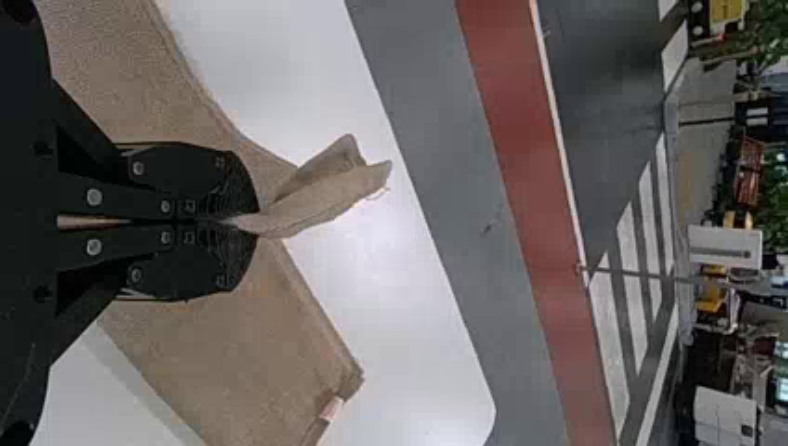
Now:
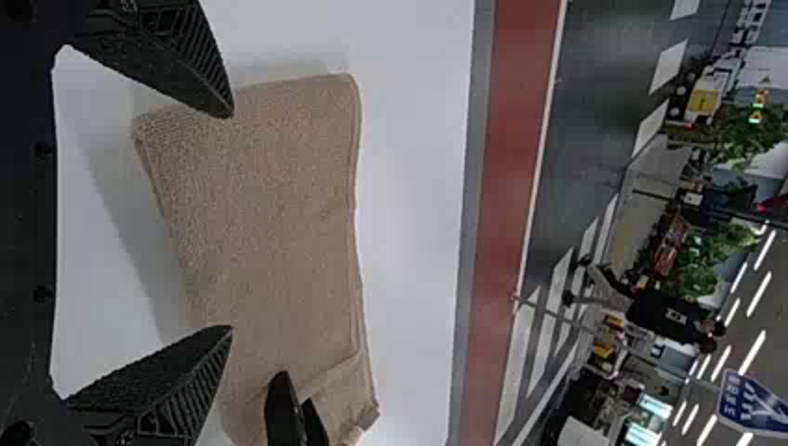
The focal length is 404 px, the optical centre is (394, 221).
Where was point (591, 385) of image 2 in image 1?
[711, 348]
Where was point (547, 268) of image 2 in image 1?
[608, 228]
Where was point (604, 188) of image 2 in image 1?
[644, 132]
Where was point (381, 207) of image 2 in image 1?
[262, 130]
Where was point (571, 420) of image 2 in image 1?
[702, 391]
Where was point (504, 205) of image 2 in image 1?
[532, 174]
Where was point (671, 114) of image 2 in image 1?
[695, 34]
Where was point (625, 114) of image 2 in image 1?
[639, 49]
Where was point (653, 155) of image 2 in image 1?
[689, 81]
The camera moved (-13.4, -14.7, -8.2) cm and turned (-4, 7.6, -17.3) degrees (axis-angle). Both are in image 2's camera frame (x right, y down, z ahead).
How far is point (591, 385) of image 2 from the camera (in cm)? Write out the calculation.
Same point in image 1: (711, 348)
Lens distortion: small
Corrected for the turn = (711, 348) rotated by (4, -7.6, 17.3) degrees = (585, 380)
Disparity in x = 585 - 591 = -6 px, too small to triangulate
Depth by eye ≈ 787.8 cm
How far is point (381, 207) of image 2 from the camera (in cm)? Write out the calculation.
Same point in image 1: (262, 130)
Lens distortion: small
Corrected for the turn = (262, 130) rotated by (4, -7.6, 17.3) degrees = (237, 48)
Disparity in y = 48 - 207 = -159 px
Pixels from centre = 48 - 221 = -173 px
Depth = (focal length · move down - pixels from centre · move ahead) / disparity = (404 · (-14.7) - (-173) · (-8.2)) / (-159) = (-5938.8 - 1418.6) / (-159) = -7357.4 / (-159) = 46.3 cm
